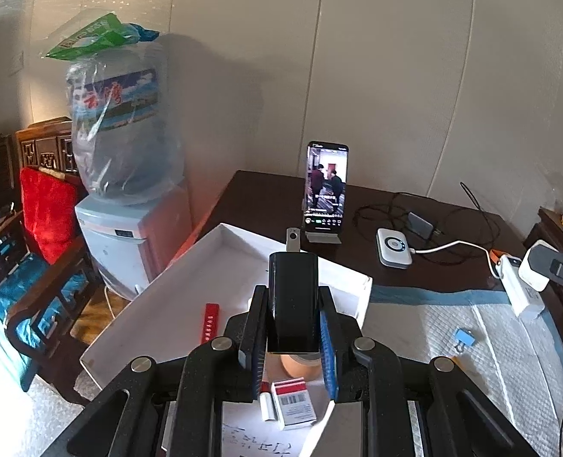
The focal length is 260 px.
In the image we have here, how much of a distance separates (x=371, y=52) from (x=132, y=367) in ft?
2.301

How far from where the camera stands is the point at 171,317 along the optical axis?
0.313 meters

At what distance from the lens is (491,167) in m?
0.606

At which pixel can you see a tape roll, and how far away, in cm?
(300, 366), 23.8 cm

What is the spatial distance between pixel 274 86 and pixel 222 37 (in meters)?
0.197

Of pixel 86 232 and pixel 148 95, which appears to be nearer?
pixel 148 95

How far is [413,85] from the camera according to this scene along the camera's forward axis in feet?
1.760

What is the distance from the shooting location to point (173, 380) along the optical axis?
0.067 metres

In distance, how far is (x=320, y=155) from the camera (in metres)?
0.452

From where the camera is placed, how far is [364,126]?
0.625 m

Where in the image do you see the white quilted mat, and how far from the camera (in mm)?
(444,338), 309 mm

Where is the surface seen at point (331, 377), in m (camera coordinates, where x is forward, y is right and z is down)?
(0.072, 0.015, 0.047)

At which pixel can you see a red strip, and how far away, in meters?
(211, 322), 0.302 meters

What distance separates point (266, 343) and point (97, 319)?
865 millimetres

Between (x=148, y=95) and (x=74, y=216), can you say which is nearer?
(x=148, y=95)

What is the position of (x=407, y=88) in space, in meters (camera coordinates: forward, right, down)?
(0.546, 0.314, -0.356)

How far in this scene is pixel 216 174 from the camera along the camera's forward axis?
0.754 m

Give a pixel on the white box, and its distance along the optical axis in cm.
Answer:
(174,296), 33.9 cm

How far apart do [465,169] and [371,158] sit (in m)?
0.301

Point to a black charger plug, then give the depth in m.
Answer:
(292, 296), 0.108 m

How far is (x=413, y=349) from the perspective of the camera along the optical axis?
0.978 ft

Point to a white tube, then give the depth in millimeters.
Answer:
(267, 407), 225 millimeters

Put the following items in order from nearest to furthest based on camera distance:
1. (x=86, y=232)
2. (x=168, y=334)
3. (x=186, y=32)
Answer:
(x=168, y=334) < (x=186, y=32) < (x=86, y=232)
